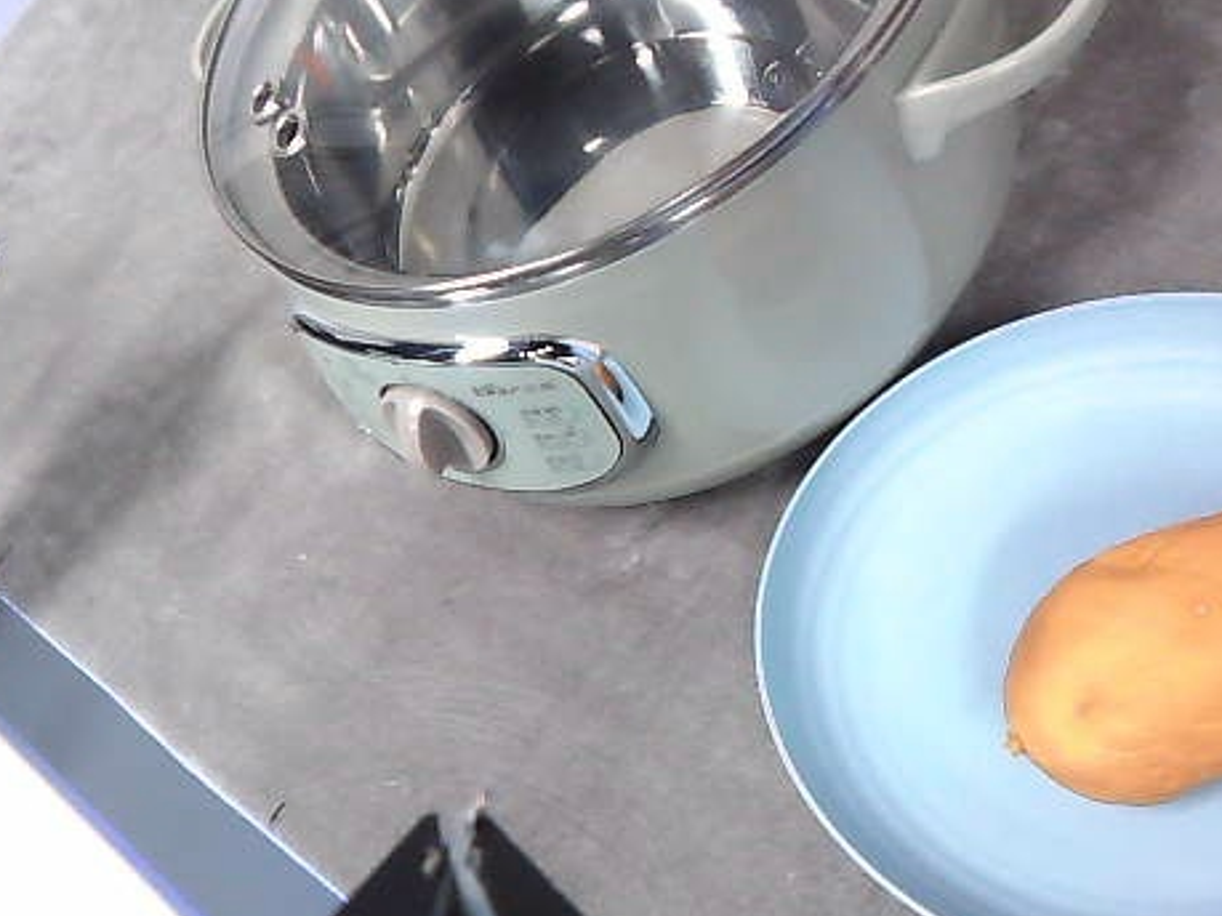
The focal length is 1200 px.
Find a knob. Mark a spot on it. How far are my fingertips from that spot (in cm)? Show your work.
Where the fingertips would meet: at (454, 845), depth ≈ 13.4 cm
Knob: at (443, 432), depth ≈ 36.6 cm
Forward = object depth − fingertip depth = 36.6 − 13.4 = 23.2 cm
Right of the fingertips ≈ -0.4 cm
Down from the fingertips ≈ -8.1 cm
Total distance = √(forward² + right² + down²) = √(23.2² + (-0.4)² + (-8.1)²) = 24.6 cm
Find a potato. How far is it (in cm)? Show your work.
Position in the image: (1146, 669)
Edges: (1144, 536), (1144, 802)
Apparent size = 802 − 536 = 266 px
Real size ≈ 6.5 cm
Distance = focal length × real size ÷ apparent size = 1200 × 6.5 ÷ 266 = 29.3 cm
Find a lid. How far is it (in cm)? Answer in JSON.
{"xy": [424, 139], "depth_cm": 46.9}
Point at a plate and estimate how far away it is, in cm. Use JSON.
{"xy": [1092, 424], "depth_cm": 36.2}
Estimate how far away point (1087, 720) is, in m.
0.292
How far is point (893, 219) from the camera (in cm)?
32.9
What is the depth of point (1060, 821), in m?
0.324
